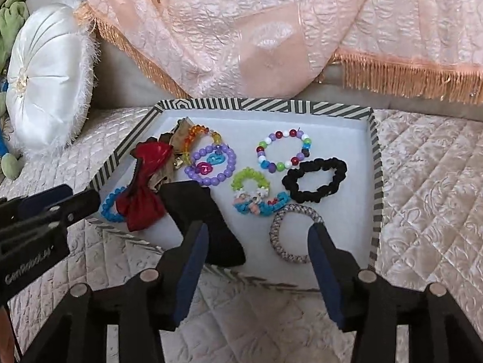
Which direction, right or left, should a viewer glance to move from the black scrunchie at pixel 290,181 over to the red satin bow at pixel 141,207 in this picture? left
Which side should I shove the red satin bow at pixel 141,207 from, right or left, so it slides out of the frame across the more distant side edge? left
